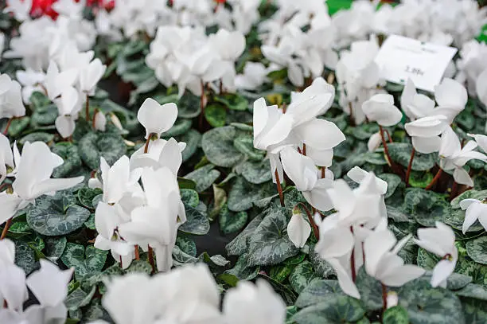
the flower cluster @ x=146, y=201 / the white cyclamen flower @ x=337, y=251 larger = flower cluster
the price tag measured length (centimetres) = 8.9
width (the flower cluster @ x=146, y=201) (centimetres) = 7.8
